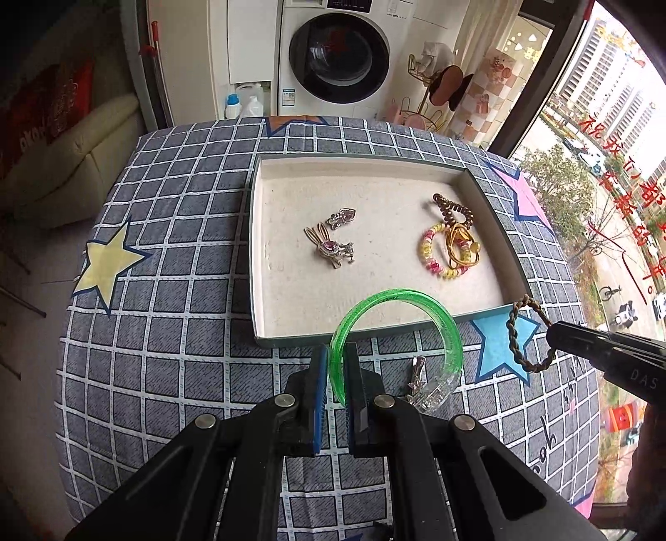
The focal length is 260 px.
Query: Report the depth value at the point at column 194, row 227. (Unit: millimetres)
Result: That's 250 millimetres.
Query: Tell me how far it is between the point at column 217, row 179 and the point at column 266, row 187. (Unit: millimetres)
Result: Close to 71 millimetres.
Query: Work out how far the point at column 290, row 351 is from the camera's viewpoint. (Unit: millimetres)
Result: The depth is 209 millimetres.
